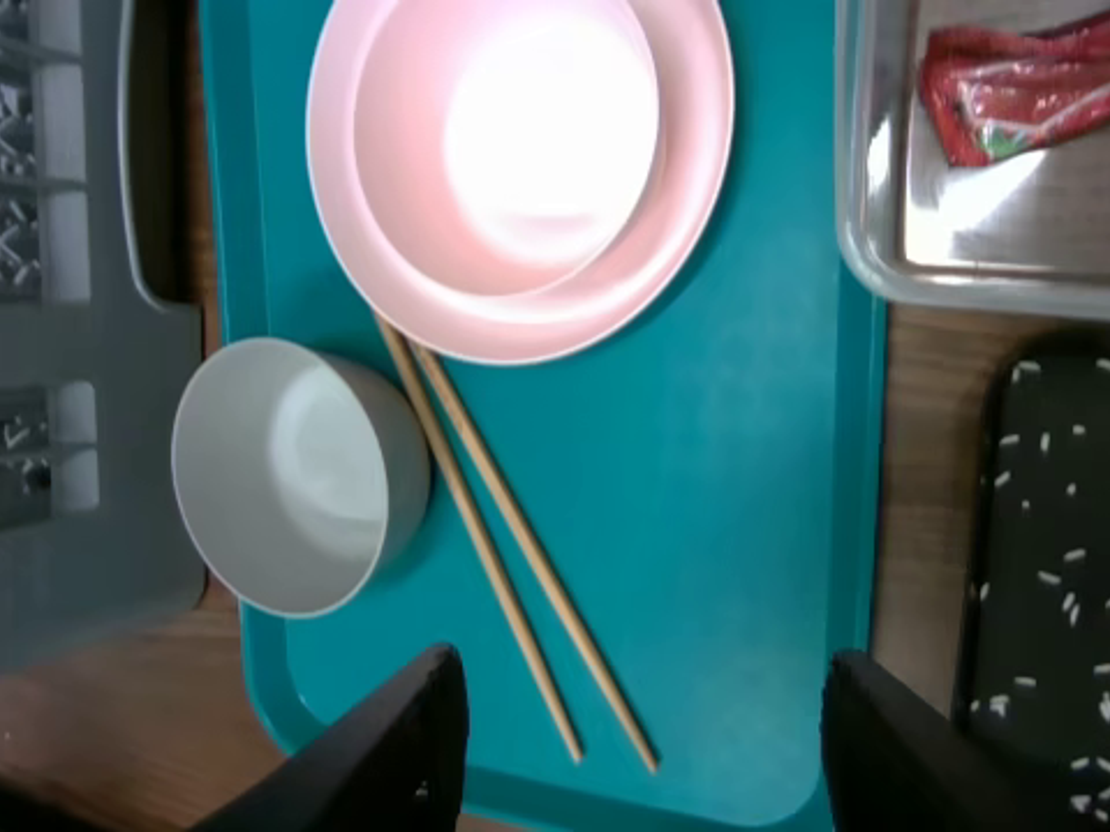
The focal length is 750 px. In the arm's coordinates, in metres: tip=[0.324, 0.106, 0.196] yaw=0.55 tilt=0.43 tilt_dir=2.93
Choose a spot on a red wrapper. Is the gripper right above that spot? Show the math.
Red wrapper: pixel (1020, 91)
Where the gripper would land: (811, 436)
Offset right in the image: about 0.062 m
Offset up in the image: about 0.117 m
Image right, in the arm's axes = (cos(yaw), sin(yaw)) = (cos(0.55), sin(0.55)) = (0.853, 0.523)
Image up, in the arm's axes = (-sin(yaw), cos(yaw)) = (-0.523, 0.853)
Move = offset right * image right + offset up * image up = 0.062 * (0.853, 0.523) + 0.117 * (-0.523, 0.853) = (-0.008, 0.132) m
Goal = tip + move = (0.324, 0.106) + (-0.008, 0.132) = (0.316, 0.238) m
Length of the move = sqrt((-0.008)^2 + 0.132^2) = 0.132 m
Lined up (within 0.02 m)? 0.132 >= 0.02, so no
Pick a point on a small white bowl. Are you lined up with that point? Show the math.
Small white bowl: pixel (301, 463)
Where the gripper would land: (811, 436)
Offset right in the image: about -0.245 m
Offset up in the image: about -0.028 m
Image right, in the arm's axes = (cos(yaw), sin(yaw)) = (cos(0.55), sin(0.55)) = (0.853, 0.523)
Image up, in the arm's axes = (-sin(yaw), cos(yaw)) = (-0.523, 0.853)
Move = offset right * image right + offset up * image up = -0.245 * (0.853, 0.523) + (-0.028) * (-0.523, 0.853) = (-0.194, -0.152) m
Goal = tip + move = (0.324, 0.106) + (-0.194, -0.152) = (0.130, -0.046) m
Length of the move = sqrt((-0.194)^2 + (-0.152)^2) = 0.246 m
Lined up (within 0.02 m)? 0.246 >= 0.02, so no
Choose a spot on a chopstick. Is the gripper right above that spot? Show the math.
Chopstick: pixel (433, 431)
Where the gripper would land: (811, 436)
Offset right in the image: about -0.165 m
Offset up in the image: about -0.007 m
Image right, in the arm's axes = (cos(yaw), sin(yaw)) = (cos(0.55), sin(0.55)) = (0.853, 0.523)
Image up, in the arm's axes = (-sin(yaw), cos(yaw)) = (-0.523, 0.853)
Move = offset right * image right + offset up * image up = -0.165 * (0.853, 0.523) + (-0.007) * (-0.523, 0.853) = (-0.137, -0.092) m
Goal = tip + move = (0.324, 0.106) + (-0.137, -0.092) = (0.187, 0.014) m
Length of the move = sqrt((-0.137)^2 + (-0.092)^2) = 0.165 m
Lined up (within 0.02 m)? 0.165 >= 0.02, so no
